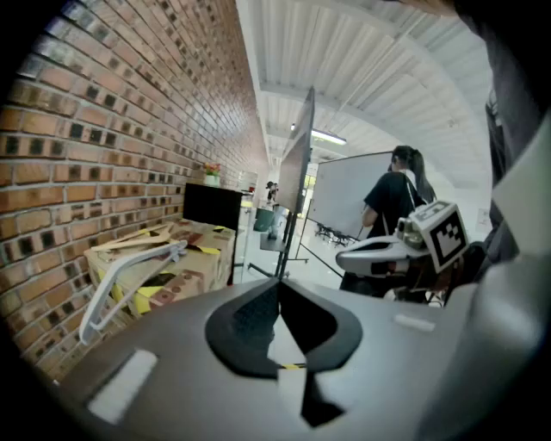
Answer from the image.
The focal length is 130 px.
1. From where this photo was taken, how far away is pixel (x=349, y=123) (feet)? Digits only.
7
2. Find the real distance, not the image one, between pixel (x=349, y=123) and pixel (x=167, y=139). [feet] Digits only.
10
3. Could you tell me how far apart pixel (x=295, y=257) and pixel (x=250, y=251) really are (feet)? Digits only.
3
4. Given 3ft, is pixel (x=306, y=261) nearer the camera than that? (Y/N)
N
5. Okay, pixel (x=250, y=251) versus pixel (x=167, y=139): which one's closer to the camera?
pixel (x=167, y=139)
6. Check whether the distance from the camera to pixel (x=366, y=142) is below 20ft. (Y/N)
Y
7. In this picture, how far from the camera is pixel (x=295, y=257) (feet)? Digits only.
8
8. What's the distance from my viewpoint to pixel (x=261, y=220) (feet)? Digits only.
11
